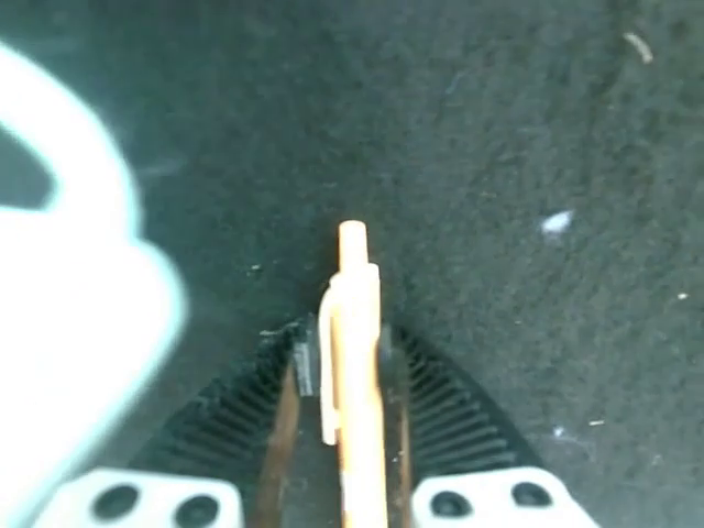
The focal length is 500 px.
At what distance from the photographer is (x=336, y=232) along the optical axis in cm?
13.3

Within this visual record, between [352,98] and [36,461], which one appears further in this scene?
[36,461]

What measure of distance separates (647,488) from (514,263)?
0.083 metres

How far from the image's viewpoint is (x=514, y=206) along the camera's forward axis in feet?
0.410

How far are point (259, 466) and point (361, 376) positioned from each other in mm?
44

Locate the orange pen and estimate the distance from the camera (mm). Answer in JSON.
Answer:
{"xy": [356, 378], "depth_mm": 124}

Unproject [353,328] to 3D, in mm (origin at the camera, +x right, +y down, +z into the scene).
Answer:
(1, 17, 122)

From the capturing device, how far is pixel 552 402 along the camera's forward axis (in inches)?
5.60

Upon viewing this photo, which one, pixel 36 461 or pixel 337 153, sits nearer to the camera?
pixel 337 153

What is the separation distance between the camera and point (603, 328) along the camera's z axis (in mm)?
133

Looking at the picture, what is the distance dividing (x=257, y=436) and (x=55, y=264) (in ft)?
0.302

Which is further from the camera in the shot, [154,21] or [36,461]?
[36,461]

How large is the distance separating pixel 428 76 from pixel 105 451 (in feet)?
0.511

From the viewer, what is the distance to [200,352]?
0.493ft

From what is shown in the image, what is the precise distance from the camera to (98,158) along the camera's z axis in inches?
5.24

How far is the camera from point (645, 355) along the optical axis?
134 mm

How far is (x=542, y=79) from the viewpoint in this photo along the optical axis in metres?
0.115

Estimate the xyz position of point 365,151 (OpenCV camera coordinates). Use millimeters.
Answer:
(4, -27, 125)
